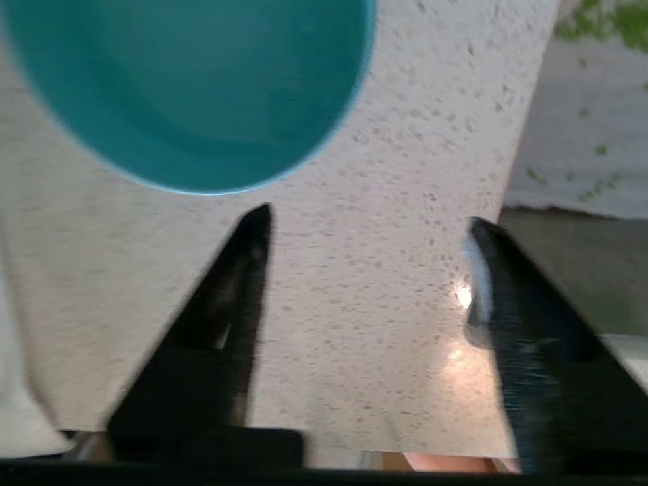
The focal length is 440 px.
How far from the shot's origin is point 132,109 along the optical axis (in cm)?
18.4

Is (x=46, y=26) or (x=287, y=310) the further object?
(x=287, y=310)

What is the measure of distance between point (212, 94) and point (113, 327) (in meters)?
0.16

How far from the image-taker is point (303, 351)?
0.28m

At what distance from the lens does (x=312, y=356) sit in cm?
27.8

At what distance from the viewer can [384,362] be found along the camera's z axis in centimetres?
27.9

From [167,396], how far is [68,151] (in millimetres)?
188

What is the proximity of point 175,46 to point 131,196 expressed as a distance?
0.08 m

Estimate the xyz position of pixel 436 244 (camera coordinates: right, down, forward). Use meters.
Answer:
(0.063, 0.001, 0.240)

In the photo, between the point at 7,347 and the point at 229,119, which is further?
the point at 7,347

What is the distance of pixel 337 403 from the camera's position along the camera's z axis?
0.971 ft

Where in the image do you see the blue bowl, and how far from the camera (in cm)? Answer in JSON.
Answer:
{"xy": [188, 87], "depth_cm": 19.0}

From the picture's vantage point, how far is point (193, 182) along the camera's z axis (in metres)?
0.18

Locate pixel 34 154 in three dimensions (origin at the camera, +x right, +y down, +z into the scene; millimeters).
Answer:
(-141, -43, 214)

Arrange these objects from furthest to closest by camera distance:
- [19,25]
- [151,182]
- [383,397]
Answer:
[383,397], [151,182], [19,25]

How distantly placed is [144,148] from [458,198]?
15.3 centimetres

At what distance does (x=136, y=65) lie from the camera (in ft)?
0.60

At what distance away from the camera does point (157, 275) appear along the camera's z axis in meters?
0.25
